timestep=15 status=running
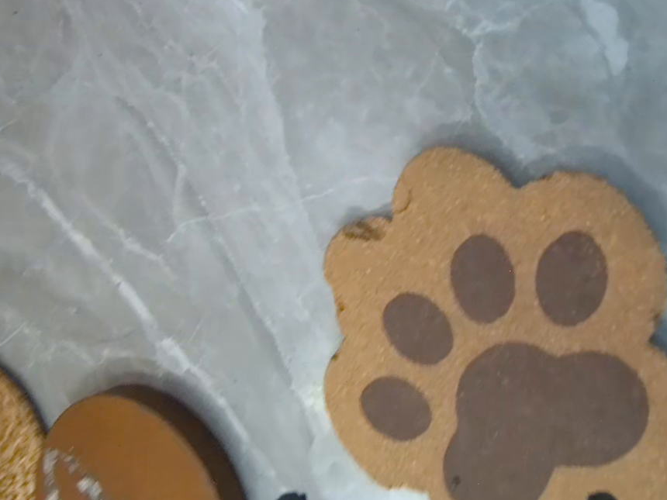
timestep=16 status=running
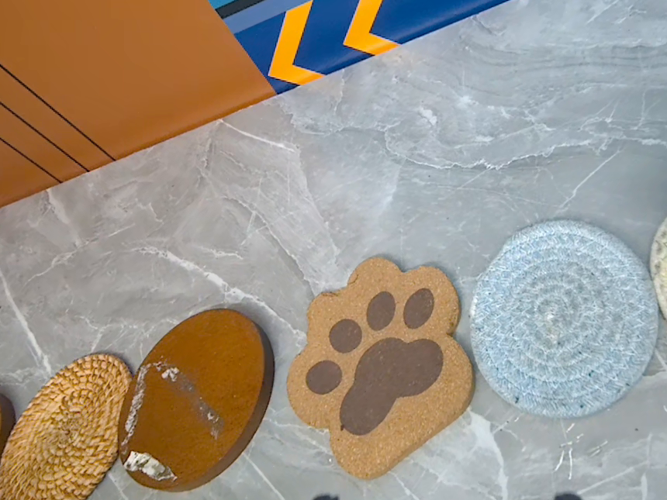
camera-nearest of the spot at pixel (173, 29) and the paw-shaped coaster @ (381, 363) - the paw-shaped coaster @ (381, 363)
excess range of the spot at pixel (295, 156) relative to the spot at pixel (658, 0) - 11.8 cm
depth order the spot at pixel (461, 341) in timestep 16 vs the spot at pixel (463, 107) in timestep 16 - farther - the spot at pixel (463, 107) in timestep 16
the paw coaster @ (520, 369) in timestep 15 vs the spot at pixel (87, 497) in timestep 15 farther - the spot at pixel (87, 497) in timestep 15
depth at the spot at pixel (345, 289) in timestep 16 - 35.7 cm
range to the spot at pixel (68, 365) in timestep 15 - 26.7 cm
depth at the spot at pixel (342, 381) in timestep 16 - 32.4 cm
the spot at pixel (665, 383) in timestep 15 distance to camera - 12.5 cm
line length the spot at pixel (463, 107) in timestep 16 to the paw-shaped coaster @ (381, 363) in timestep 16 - 19.8 cm
